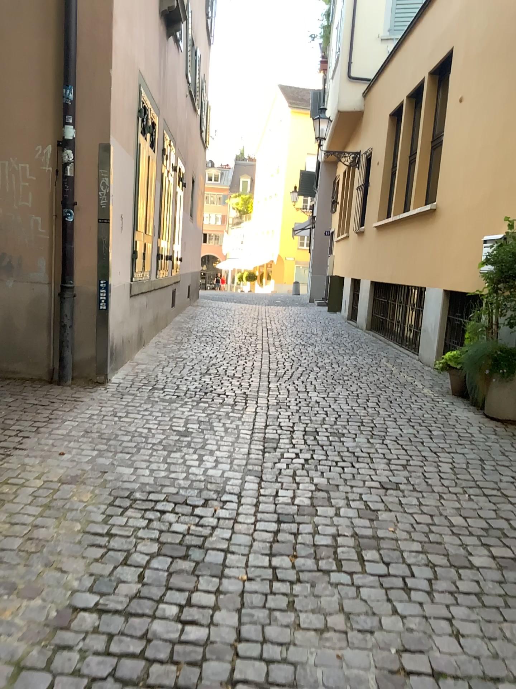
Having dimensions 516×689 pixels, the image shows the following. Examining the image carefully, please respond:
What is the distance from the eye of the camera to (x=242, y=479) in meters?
3.24

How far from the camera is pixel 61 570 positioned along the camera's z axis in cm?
217

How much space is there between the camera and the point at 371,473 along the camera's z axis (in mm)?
3422

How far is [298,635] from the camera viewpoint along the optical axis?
1.90 meters

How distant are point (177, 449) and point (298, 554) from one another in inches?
54.1

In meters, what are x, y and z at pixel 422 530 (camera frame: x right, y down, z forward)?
(0.78, 0.92, 2.72)

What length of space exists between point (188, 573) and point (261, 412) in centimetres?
239

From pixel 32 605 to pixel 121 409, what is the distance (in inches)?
95.3

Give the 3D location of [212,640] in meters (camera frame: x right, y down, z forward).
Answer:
(-0.15, 0.99, 1.86)

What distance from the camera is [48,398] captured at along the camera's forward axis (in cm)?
446

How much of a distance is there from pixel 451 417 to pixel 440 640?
3.08 m

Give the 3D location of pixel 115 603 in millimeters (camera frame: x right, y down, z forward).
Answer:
(-493, 927, 2002)

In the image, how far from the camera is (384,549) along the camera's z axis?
2520 mm

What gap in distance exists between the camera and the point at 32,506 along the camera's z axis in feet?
8.83

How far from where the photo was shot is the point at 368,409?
4.84m

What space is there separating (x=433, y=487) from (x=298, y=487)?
78 centimetres

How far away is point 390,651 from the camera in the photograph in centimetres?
184
